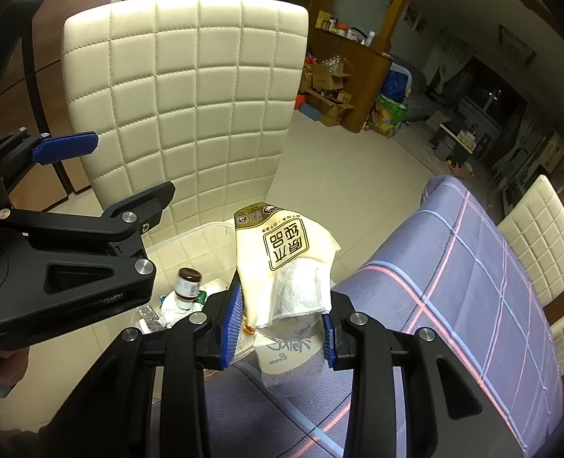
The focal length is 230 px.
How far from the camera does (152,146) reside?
296 millimetres

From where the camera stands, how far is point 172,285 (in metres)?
0.45

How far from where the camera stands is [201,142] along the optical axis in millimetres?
354

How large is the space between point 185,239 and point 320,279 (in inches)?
19.25

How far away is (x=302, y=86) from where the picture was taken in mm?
1852

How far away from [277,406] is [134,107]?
0.36 meters

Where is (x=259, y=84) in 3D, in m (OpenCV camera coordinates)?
(-0.036, -0.240, 0.326)

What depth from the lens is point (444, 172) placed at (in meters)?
2.24

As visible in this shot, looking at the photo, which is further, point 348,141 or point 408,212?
point 348,141

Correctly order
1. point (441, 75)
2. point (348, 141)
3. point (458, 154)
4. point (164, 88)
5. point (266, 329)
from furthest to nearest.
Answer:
point (441, 75)
point (458, 154)
point (348, 141)
point (164, 88)
point (266, 329)

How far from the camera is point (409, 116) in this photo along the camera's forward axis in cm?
269.5

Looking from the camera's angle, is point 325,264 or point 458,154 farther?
point 458,154

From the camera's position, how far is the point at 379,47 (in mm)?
1388

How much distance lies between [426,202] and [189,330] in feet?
1.39

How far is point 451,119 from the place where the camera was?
126.71 inches

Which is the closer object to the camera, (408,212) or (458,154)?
(408,212)

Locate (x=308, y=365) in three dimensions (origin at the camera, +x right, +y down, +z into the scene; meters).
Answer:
(0.011, 0.058, 0.085)

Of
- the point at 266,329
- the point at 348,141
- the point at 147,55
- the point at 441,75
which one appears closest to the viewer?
the point at 266,329

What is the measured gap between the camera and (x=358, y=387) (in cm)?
4.9

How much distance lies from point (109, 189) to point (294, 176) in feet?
4.10

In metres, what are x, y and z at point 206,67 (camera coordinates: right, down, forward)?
(-0.109, -0.233, 0.259)

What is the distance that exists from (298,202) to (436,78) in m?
5.43

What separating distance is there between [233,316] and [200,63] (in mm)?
330
